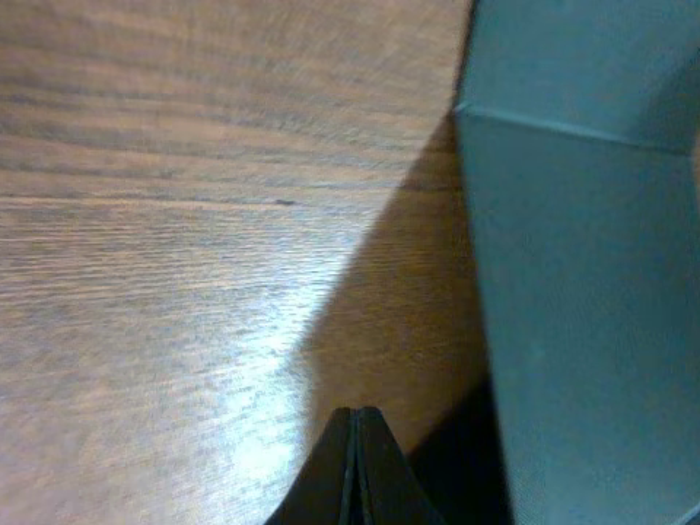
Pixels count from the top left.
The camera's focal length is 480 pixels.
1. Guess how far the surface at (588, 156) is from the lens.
Around 21 cm.
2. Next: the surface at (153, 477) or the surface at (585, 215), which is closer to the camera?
The surface at (153, 477), I think.
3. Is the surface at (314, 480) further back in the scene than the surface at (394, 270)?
No
